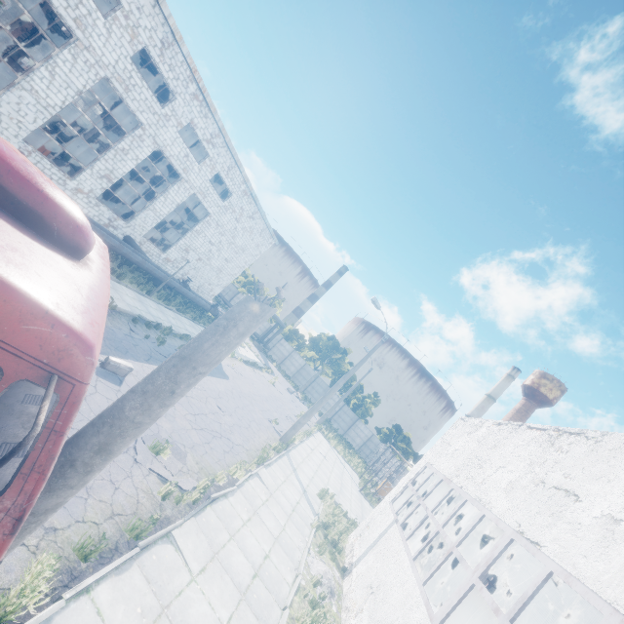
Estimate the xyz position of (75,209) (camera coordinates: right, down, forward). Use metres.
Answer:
(-1.91, -0.83, 2.53)

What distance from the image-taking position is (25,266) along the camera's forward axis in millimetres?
1787

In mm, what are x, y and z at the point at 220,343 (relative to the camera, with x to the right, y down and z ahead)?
(-1013, 352, 3467)

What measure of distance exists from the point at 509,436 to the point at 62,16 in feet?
77.8

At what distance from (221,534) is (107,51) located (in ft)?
68.5

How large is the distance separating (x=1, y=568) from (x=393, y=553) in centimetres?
976

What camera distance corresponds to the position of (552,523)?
5.76 m

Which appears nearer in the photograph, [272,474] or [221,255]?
[272,474]

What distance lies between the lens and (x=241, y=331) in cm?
354

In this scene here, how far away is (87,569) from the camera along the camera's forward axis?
15.4ft

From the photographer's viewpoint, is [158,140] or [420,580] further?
[158,140]

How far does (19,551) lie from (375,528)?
1206cm

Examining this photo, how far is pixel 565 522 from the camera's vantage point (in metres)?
5.54

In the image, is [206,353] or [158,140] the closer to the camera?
[206,353]

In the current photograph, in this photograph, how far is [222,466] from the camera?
10.5 metres

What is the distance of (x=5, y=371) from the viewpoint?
62.6 inches

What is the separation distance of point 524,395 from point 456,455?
7926 cm

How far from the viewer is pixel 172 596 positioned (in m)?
5.46

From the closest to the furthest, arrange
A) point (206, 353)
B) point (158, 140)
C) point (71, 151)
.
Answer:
point (206, 353) → point (158, 140) → point (71, 151)

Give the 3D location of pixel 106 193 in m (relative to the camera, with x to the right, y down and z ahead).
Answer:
(-19.82, -11.44, 30.12)

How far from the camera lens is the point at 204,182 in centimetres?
2414

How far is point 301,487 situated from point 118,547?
36.9 feet

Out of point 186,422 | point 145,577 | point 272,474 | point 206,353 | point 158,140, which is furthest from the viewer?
point 158,140
